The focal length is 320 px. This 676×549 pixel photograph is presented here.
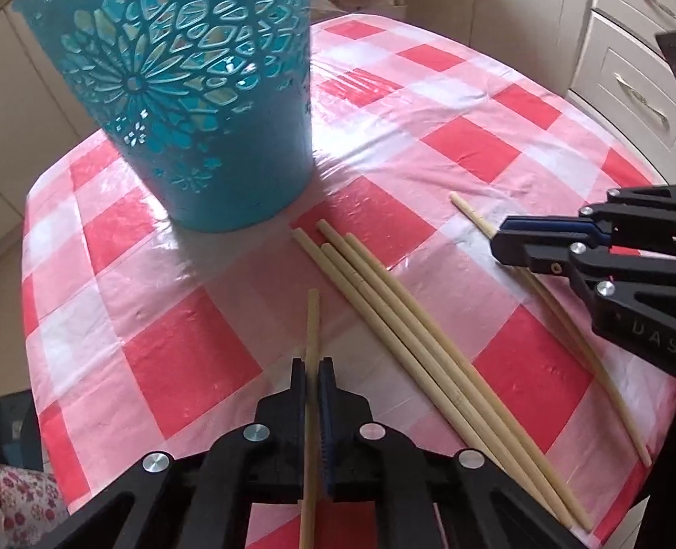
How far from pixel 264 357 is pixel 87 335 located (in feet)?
0.355

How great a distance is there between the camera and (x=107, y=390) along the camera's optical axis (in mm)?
123

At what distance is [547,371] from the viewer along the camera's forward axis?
0.404 feet

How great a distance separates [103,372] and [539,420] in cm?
21.1

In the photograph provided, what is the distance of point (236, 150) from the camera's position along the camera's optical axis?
0.126 m

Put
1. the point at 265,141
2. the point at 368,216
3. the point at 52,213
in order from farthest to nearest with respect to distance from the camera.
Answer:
the point at 52,213, the point at 368,216, the point at 265,141

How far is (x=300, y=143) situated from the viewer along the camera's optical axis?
0.510 feet

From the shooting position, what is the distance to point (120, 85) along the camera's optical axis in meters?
0.080

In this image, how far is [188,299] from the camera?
14.9cm

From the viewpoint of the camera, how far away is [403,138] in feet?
0.672

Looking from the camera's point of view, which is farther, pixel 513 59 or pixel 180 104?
pixel 513 59

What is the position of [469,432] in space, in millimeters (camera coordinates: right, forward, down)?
(55, 112, 63)

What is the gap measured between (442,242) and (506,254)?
0.112 feet

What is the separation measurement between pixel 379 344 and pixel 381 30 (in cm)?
38.1

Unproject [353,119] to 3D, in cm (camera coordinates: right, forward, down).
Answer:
(1.3, 21.7, -11.3)

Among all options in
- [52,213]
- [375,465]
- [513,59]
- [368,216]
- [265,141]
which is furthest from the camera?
[513,59]

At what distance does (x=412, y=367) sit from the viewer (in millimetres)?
128

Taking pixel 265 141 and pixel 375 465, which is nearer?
pixel 375 465

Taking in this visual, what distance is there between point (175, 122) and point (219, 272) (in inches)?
3.15

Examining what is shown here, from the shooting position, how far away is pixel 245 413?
0.121m

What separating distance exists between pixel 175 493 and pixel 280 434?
0.032 m

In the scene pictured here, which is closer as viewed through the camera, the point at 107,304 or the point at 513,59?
the point at 107,304

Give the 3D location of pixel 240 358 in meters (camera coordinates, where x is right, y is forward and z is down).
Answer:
(-0.042, 0.134, 0.037)
